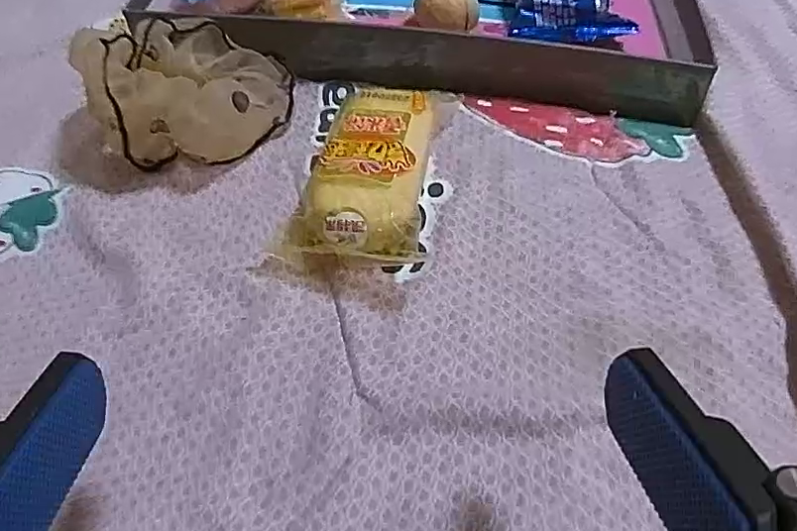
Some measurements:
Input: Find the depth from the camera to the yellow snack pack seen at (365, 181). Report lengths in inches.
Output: Around 8.1 in.
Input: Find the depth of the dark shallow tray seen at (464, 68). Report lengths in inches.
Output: Around 11.0 in.
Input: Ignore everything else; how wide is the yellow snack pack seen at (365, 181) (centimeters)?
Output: Maybe 3.9 cm.
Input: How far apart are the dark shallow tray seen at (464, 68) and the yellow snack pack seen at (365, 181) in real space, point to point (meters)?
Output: It's about 0.103 m.
